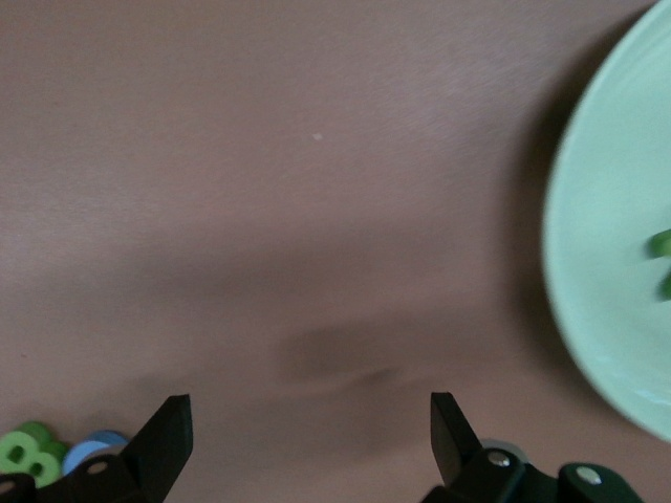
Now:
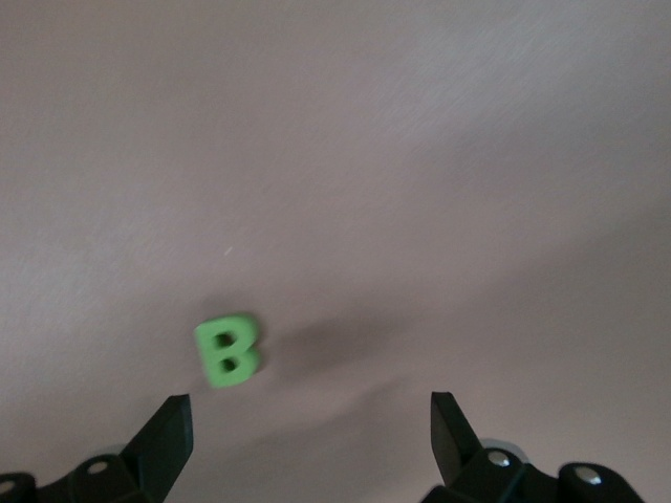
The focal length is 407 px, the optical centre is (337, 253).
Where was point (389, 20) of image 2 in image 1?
[140, 221]
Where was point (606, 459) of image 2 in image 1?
out of view
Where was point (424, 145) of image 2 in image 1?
[168, 339]
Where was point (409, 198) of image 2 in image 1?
[153, 384]
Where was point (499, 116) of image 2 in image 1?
[241, 324]
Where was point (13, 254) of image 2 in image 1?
out of view
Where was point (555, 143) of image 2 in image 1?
[293, 355]
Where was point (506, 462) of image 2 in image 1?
on the gripper
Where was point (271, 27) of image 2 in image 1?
[26, 211]
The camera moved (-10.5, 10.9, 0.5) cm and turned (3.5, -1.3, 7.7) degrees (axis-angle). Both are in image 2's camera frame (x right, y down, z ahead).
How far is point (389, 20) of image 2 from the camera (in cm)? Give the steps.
Same point in image 1: (140, 221)
Lens distortion: small
Without the rotation = (140, 221) rotated by (-3.5, 1.3, -7.7) degrees = (151, 272)
Shift in y = 272 - 20 = 252 px
Pixels from centre = 272 - 253 = 19 px
Depth = (focal length * move down - pixels from centre * move ahead) / shift = (407 * 10.9 - 19 * 0.5) / 252 = (4436.3 - 9.5) / 252 = 4426.8 / 252 = 17.6 cm
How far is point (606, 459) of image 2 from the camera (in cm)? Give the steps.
Same point in image 1: out of view, so can't triangulate
Depth ~ 19.4 cm
